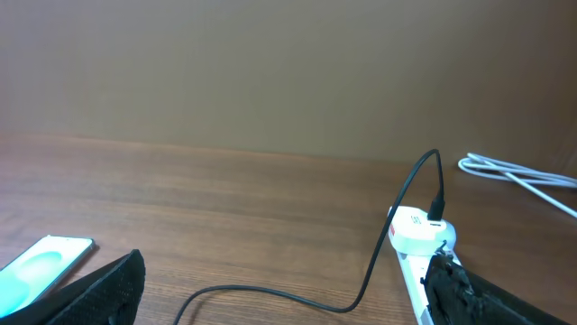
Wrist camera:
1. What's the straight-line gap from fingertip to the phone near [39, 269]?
35.7 cm.
